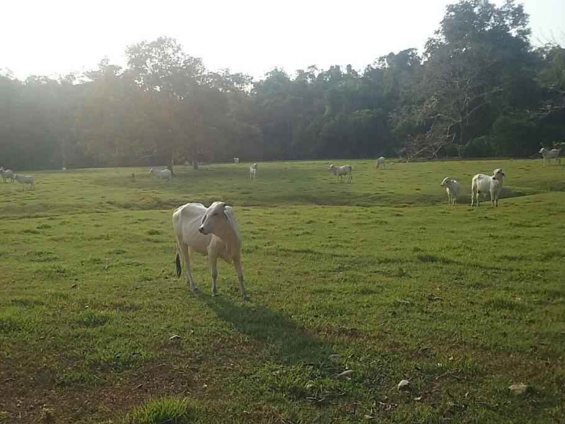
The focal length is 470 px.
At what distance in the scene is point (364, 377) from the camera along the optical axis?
18.1 ft

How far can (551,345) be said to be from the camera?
637 cm

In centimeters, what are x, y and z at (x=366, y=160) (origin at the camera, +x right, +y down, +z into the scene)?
(1046, -643, 5889)

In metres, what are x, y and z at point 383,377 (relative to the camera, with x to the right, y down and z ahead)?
(1.17, 1.92, 5.51)

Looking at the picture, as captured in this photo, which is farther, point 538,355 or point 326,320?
point 326,320

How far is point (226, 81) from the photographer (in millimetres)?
52337

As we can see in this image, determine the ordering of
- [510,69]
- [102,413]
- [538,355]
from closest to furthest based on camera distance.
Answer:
[102,413] → [538,355] → [510,69]

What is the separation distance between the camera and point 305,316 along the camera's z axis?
24.6 feet

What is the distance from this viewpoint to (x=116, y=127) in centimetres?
4393

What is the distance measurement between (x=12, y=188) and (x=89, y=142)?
14.9 m

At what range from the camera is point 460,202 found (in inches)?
946

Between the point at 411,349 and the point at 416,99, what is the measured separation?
55.9 m

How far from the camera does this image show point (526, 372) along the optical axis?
220 inches

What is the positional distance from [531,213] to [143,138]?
35436 mm

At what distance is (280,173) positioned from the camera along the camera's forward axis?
41044 mm

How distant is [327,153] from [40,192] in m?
54.7

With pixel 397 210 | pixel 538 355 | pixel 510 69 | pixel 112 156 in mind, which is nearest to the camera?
pixel 538 355

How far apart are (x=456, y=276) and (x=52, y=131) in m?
69.9

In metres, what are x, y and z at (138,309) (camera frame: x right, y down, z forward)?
(-2.42, 1.64, 7.88)

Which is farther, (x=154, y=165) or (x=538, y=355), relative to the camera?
(x=154, y=165)

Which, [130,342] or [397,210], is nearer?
[130,342]

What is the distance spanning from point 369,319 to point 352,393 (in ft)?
7.55

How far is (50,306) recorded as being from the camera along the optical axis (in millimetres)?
7888
